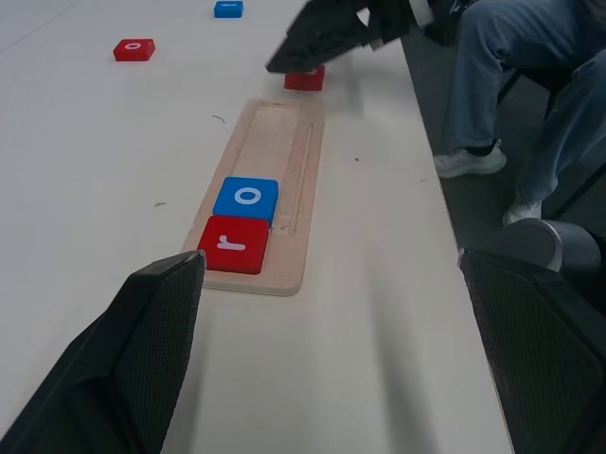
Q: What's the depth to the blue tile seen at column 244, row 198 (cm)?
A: 21 centimeters
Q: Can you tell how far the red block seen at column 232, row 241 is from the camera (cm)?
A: 19 centimeters
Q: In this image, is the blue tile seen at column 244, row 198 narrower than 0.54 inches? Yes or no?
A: No
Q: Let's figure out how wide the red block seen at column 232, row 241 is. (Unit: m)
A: 0.03 meters
